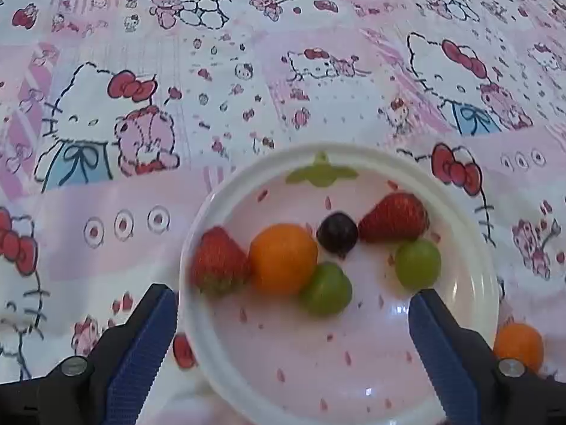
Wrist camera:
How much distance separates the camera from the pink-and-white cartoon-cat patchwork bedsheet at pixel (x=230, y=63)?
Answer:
Seen from the camera, the pink-and-white cartoon-cat patchwork bedsheet at pixel (x=230, y=63) lies at a depth of 30.4 centimeters.
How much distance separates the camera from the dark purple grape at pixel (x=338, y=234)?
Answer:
Seen from the camera, the dark purple grape at pixel (x=338, y=234) lies at a depth of 23.5 centimeters.
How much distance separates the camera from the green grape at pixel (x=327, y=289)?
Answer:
Seen from the camera, the green grape at pixel (x=327, y=289) lies at a depth of 20.2 centimeters.
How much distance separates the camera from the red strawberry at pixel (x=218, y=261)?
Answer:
Seen from the camera, the red strawberry at pixel (x=218, y=261) lies at a depth of 18.6 centimeters.
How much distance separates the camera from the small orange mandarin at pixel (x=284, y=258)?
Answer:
Seen from the camera, the small orange mandarin at pixel (x=284, y=258) lies at a depth of 19.7 centimeters.
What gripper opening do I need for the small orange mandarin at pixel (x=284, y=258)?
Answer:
The true width of the small orange mandarin at pixel (x=284, y=258) is 3.8 centimeters.
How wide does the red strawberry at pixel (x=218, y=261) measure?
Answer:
The red strawberry at pixel (x=218, y=261) measures 3.0 centimeters across.
